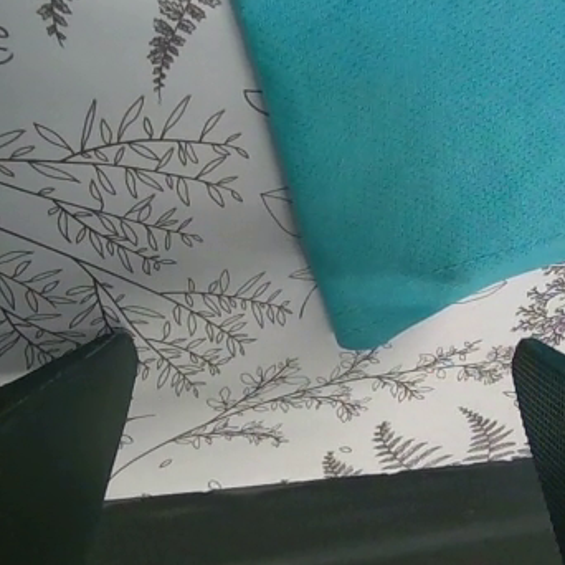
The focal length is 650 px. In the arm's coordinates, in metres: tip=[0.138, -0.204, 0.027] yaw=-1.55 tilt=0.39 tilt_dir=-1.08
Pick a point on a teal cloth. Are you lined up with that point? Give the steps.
Teal cloth: pixel (529, 66)
Going straight down, the gripper lands at: (298, 306)
Error right in the picture ≈ 0.046 m
Error up in the picture ≈ 0.058 m
Picture right, in the arm's axes = (cos(yaw), sin(yaw)) = (cos(-1.55), sin(-1.55)) = (0.021, -1.000)
Picture up, in the arm's axes = (-sin(yaw), cos(yaw)) = (1.000, 0.021)
Move = error right · picture right + error up · picture up = 0.046 · (0.021, -1.000) + 0.058 · (1.000, 0.021) = (0.059, -0.045) m
Target = tip + move = (0.138, -0.204) + (0.059, -0.045) = (0.197, -0.249) m
Distance to move = √(0.059² + (-0.045)²) = 0.074 m
Lined up (within 0.02 m)? 0.074 ≥ 0.02, so no
